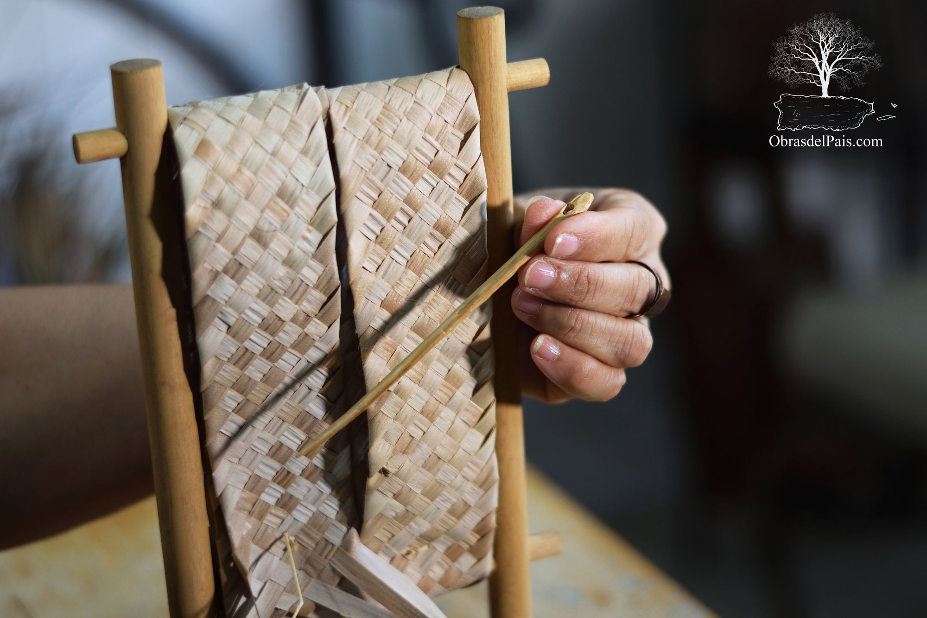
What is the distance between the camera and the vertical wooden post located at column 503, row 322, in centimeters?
50.2 centimeters
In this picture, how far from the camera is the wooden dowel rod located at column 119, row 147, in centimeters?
42.3 centimeters
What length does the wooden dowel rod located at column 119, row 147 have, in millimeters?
170 millimeters
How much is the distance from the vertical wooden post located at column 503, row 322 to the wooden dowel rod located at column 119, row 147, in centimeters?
17.2 centimeters
